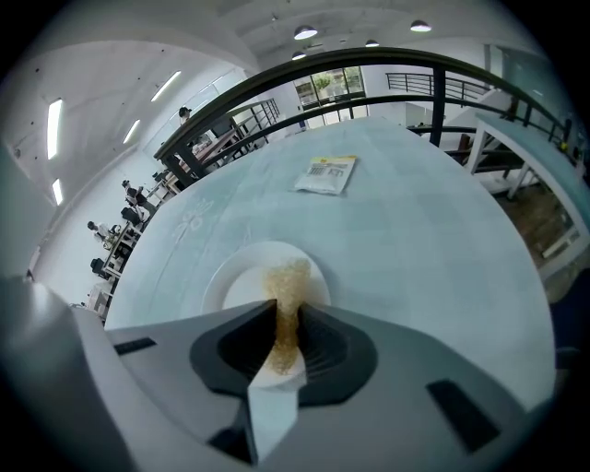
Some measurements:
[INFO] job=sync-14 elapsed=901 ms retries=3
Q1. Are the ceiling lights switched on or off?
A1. Switched on

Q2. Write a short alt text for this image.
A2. Fisheye view of a gripper at work above a pale tabletop in a bright indoor space.

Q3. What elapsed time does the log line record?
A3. 901 ms

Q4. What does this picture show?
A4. A gripper holds a tan, fibrous-looking item over a white plate on a pale table, with a small packet further back and a large white room with people and desks beyond.

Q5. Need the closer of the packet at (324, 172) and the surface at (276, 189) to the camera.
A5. The packet at (324, 172).

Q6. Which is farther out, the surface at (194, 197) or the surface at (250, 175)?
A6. The surface at (194, 197).

